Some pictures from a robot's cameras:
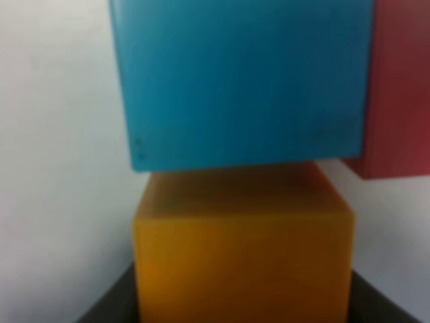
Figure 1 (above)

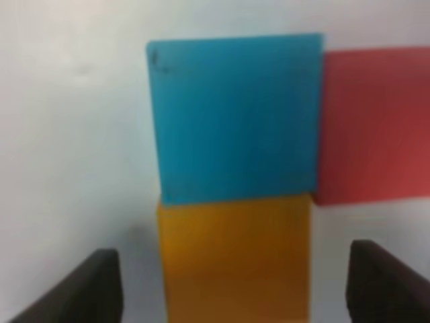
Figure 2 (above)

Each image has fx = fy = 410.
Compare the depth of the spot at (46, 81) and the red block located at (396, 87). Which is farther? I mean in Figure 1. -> the spot at (46, 81)
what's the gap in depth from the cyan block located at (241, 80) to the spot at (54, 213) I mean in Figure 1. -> 0.043 metres
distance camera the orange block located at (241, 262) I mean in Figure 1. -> 0.088 metres
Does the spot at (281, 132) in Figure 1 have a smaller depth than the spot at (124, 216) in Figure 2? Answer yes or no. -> yes
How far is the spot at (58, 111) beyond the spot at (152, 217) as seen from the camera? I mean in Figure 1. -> 0.023 metres
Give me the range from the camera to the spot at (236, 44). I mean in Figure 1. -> 0.070 metres
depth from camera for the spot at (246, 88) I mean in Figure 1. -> 0.073 metres
